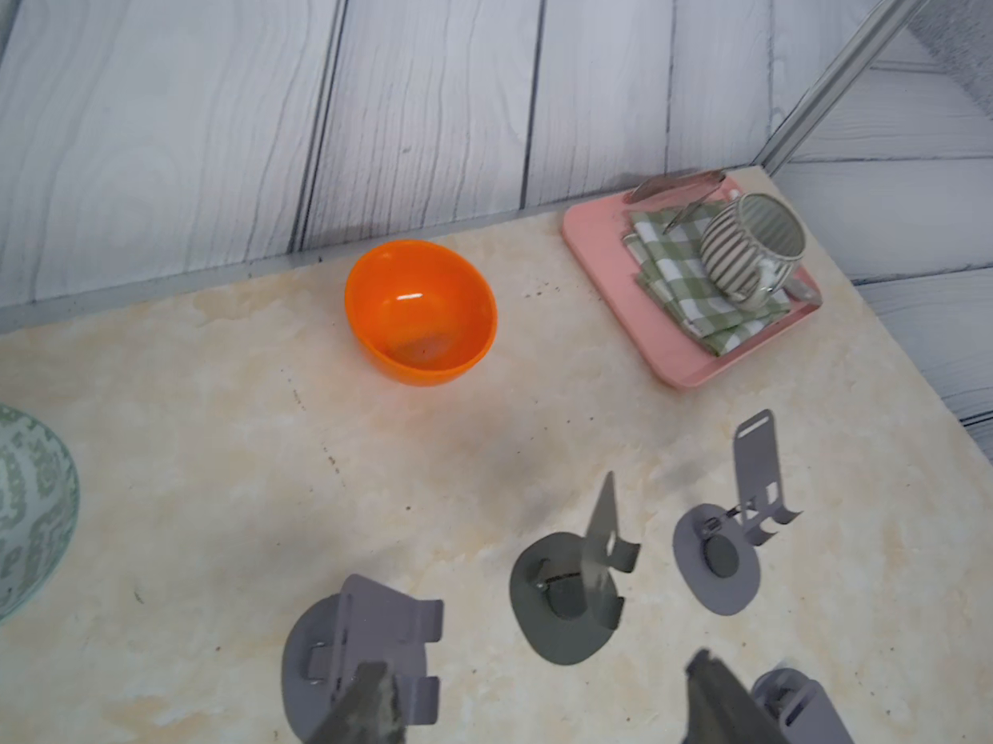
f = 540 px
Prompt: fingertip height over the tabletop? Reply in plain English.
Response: The tips are 27.7 cm up.

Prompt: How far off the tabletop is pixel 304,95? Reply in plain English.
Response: It's 12.1 cm up.

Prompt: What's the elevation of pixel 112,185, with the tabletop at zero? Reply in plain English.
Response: It's 7.5 cm up.

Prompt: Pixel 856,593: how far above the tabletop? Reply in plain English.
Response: Its height is 0.0 cm.

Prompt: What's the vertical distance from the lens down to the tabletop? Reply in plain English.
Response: The camera is at 37.7 cm.

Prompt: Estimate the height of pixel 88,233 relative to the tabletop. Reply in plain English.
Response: It's 4.3 cm up.

